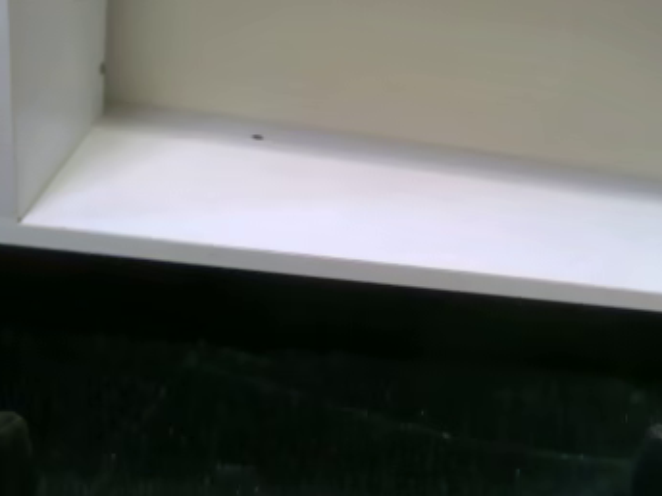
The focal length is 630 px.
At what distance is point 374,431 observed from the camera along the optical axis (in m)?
0.341

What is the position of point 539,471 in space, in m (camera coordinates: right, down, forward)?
(0.111, 0.119, 0.334)

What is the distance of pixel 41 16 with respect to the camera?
0.298 meters

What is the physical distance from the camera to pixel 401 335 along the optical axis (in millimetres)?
420

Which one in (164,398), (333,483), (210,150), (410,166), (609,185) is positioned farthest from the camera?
(609,185)

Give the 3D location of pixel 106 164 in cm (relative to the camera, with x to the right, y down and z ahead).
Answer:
(-13.2, -5.0, 37.1)

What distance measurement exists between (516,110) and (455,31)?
3.30 inches

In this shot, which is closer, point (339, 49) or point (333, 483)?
point (333, 483)

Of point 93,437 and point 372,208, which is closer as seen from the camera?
point 93,437

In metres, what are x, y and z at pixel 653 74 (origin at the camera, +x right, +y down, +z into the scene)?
(0.258, -0.139, 0.498)

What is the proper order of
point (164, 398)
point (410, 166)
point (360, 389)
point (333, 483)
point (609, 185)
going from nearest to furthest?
point (333, 483), point (164, 398), point (360, 389), point (410, 166), point (609, 185)

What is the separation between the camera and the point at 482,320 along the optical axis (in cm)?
45.2

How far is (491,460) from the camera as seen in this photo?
335 millimetres

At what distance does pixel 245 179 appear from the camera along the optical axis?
1.263 ft

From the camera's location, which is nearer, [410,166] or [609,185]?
[410,166]

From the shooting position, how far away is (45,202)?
0.315m

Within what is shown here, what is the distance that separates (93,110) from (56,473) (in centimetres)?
24.4

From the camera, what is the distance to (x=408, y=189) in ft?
1.366

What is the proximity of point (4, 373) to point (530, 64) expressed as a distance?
41.9cm

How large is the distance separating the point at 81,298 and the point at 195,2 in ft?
0.735

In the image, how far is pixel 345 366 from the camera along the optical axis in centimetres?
38.3

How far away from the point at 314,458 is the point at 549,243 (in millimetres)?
187

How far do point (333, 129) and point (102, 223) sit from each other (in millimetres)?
242
